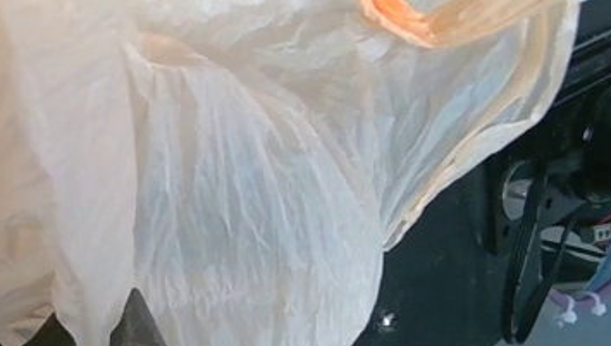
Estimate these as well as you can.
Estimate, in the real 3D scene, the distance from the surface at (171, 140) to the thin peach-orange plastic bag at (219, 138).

About 1.4cm, straight-line.

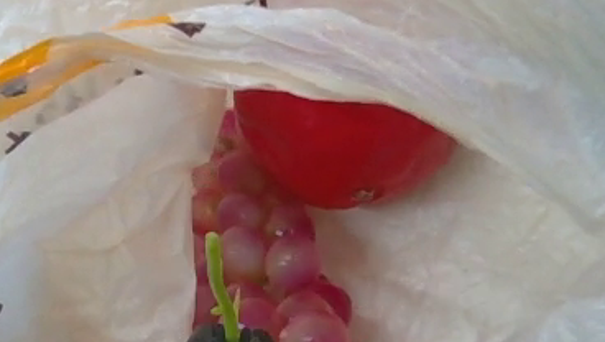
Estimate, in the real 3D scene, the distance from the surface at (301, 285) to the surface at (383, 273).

About 4.5cm, straight-line.

